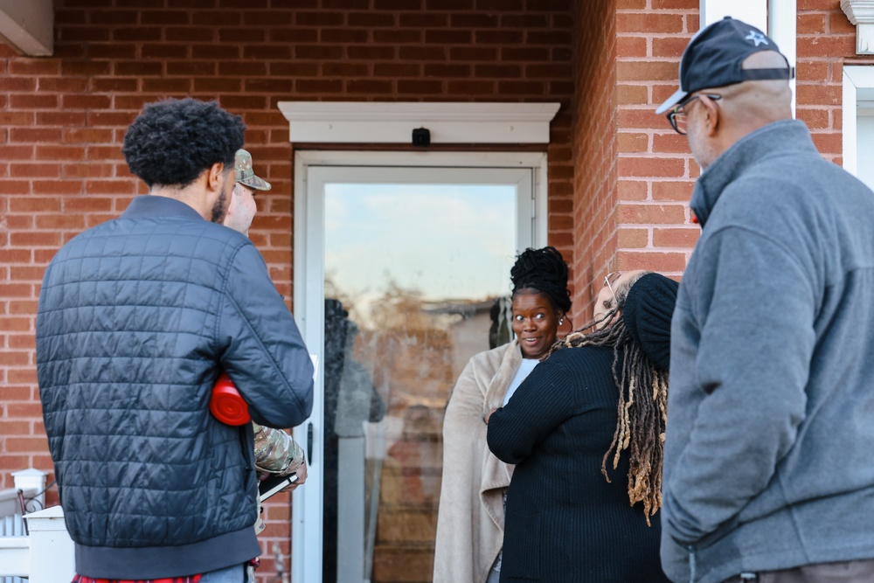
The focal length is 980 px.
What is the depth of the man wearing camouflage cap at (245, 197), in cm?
300.6
